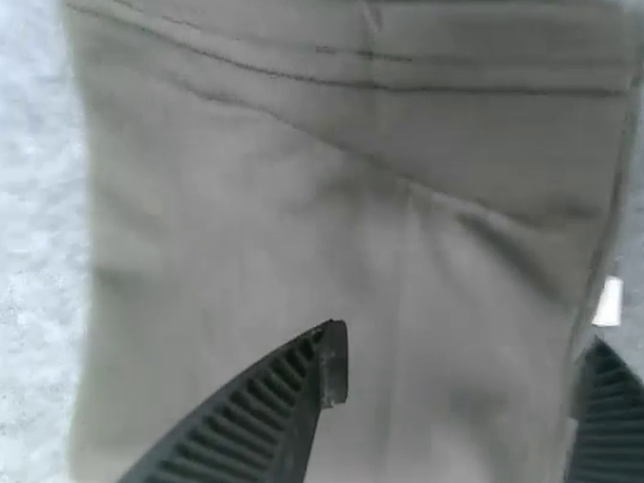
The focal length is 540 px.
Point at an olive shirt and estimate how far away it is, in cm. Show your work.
Pixel: (351, 202)
Opposite edges: (91, 249), (610, 249)
Apparent span = 610 - 91 = 519 px
Real span: about 16.6 cm
Distance = focal length * real span / apparent span = 540 * 16.6 / 519 = 17.3 cm
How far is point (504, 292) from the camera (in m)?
0.154
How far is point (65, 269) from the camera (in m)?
0.188
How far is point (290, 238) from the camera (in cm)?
16.4
